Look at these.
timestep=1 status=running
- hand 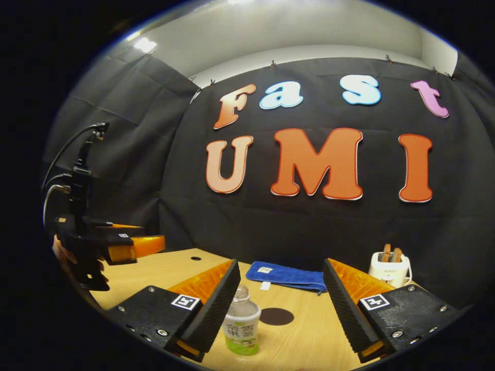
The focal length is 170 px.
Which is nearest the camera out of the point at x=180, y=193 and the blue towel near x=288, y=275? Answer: The blue towel near x=288, y=275 sits closer.
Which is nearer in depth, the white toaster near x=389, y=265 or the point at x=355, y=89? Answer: The white toaster near x=389, y=265 is closest.
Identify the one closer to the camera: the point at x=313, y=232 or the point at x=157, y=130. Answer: The point at x=313, y=232 sits closer.
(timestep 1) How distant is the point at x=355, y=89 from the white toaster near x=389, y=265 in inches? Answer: Approximately 27.5 in.
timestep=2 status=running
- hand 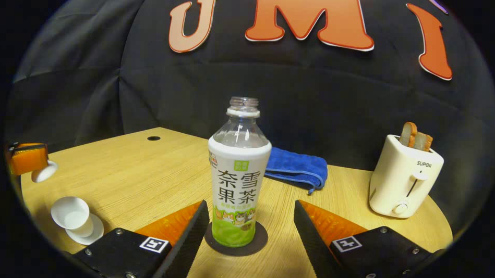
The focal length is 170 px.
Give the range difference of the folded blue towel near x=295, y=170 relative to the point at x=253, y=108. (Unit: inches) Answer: The gap is 6.5 in.
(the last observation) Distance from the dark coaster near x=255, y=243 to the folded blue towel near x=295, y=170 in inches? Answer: 6.5 in
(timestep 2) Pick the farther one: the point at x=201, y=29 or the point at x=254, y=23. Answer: The point at x=201, y=29 lies farther out.
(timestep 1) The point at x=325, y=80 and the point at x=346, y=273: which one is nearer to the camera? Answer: It looks like the point at x=346, y=273 is nearer.
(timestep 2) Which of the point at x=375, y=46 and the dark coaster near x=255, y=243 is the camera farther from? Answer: the point at x=375, y=46
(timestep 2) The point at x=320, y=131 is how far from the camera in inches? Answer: Depth: 13.6 in.
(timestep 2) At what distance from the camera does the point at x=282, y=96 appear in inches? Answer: Estimated at 13.9 in.
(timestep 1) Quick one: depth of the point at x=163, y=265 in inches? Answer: Roughly 17.7 in from the viewpoint.
